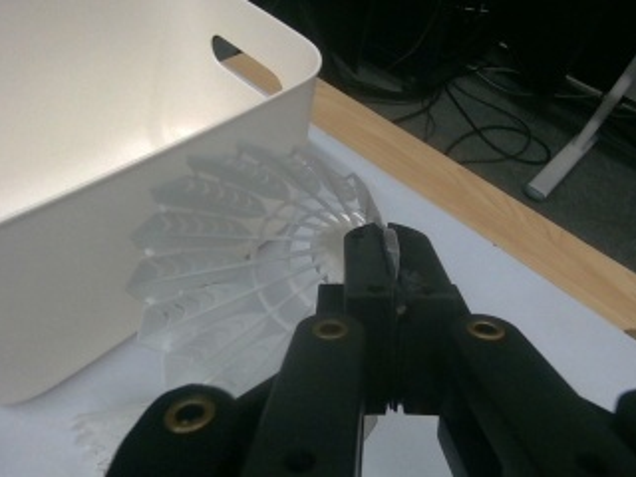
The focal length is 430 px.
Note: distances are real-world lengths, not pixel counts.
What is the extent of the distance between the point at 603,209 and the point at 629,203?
0.118m

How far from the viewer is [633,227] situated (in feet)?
4.334

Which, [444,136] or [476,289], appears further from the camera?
[444,136]

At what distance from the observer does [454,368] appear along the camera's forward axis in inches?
2.65

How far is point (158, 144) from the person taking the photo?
403mm

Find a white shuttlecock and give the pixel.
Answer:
(239, 261)

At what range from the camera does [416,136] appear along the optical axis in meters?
1.507

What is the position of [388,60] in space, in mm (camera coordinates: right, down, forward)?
(249, -622, 1496)

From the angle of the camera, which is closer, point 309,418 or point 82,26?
point 309,418

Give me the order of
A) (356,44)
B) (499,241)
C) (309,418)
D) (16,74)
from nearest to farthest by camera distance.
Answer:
(309,418) → (16,74) → (499,241) → (356,44)

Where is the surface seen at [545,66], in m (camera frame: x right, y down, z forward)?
(0.789, -0.596, 1.449)

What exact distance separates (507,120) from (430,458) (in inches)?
63.39

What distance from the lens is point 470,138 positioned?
152.3 centimetres

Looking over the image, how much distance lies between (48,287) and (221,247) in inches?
3.78

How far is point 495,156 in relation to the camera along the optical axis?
147.3 cm

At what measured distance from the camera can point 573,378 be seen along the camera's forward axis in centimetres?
30.8

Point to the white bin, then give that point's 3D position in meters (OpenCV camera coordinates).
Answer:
(68, 199), at (-0.098, -0.015, 0.175)

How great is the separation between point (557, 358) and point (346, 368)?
31.7 cm

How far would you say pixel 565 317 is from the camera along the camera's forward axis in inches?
13.39
